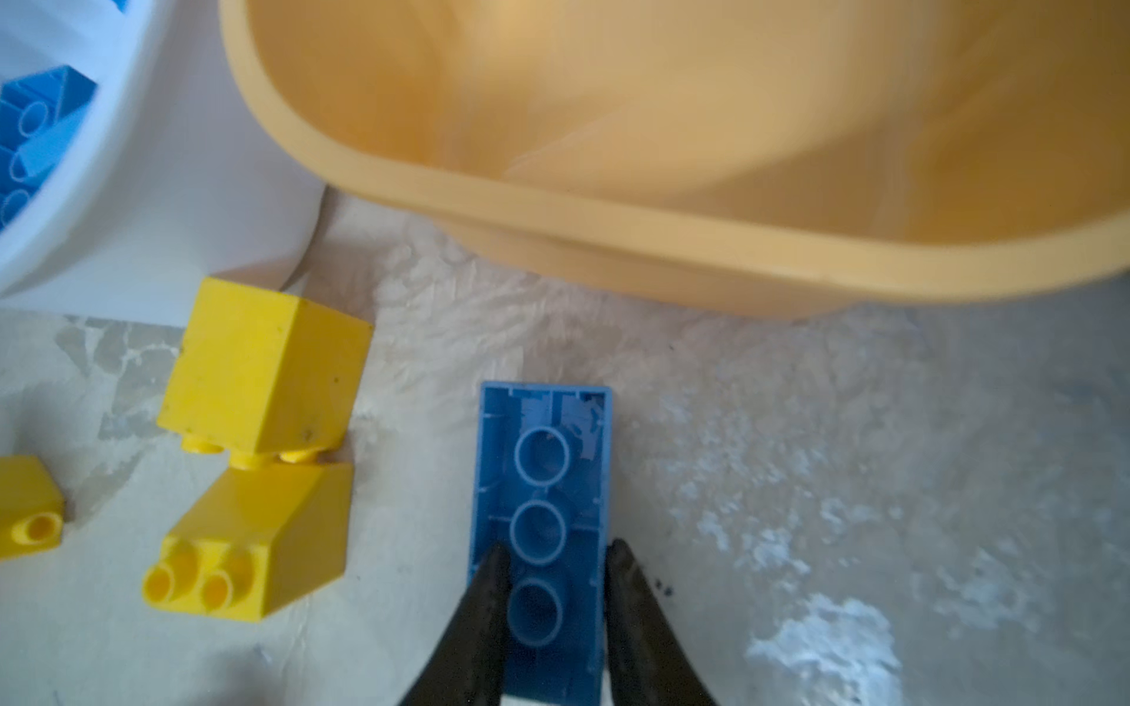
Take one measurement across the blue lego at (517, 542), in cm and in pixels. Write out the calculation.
Actual span: about 3.2 cm
Edge pixels: (470, 541), (605, 546)
Span in pixels = sqrt((605 - 470)^2 + (546 - 541)^2) = 135 px
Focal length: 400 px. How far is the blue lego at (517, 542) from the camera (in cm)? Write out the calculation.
Distance from the camera = focal length * actual span / span in pixels = 400 * 3.2 / 135 = 9.5 cm
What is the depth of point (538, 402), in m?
0.103
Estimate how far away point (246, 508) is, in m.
0.104
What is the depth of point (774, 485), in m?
0.104
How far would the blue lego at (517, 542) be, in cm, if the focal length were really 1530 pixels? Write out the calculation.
Distance from the camera = focal length * actual span / span in pixels = 1530 * 3.2 / 135 = 36.3 cm
